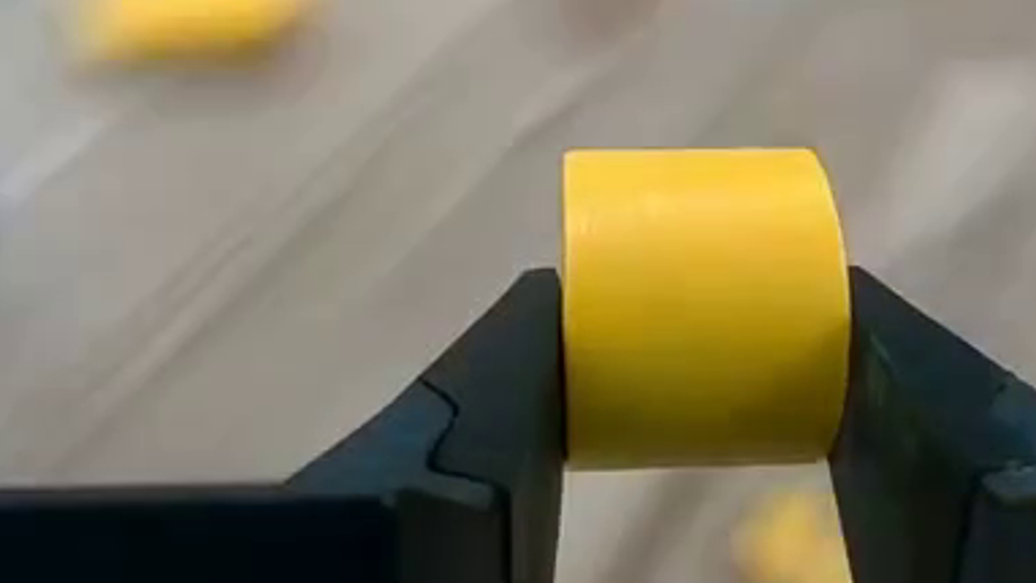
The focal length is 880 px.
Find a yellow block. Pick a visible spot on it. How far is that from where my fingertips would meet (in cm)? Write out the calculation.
Where the fingertips would meet: at (686, 318), depth ~ 11.0 cm
Yellow block: at (703, 256), depth ~ 9.0 cm
Forward = object depth - fingertip depth = 9.0 - 11.0 = -2.0 cm
Right of the fingertips ~ 0.0 cm
Down from the fingertips ~ -1.0 cm
Distance = sqrt(forward**2 + right**2 + down**2) = sqrt((-2.0)**2 + 0.0**2 + (-1.0)**2) = 2.2 cm
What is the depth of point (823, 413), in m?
0.090
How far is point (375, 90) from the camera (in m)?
0.293
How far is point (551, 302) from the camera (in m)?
0.095
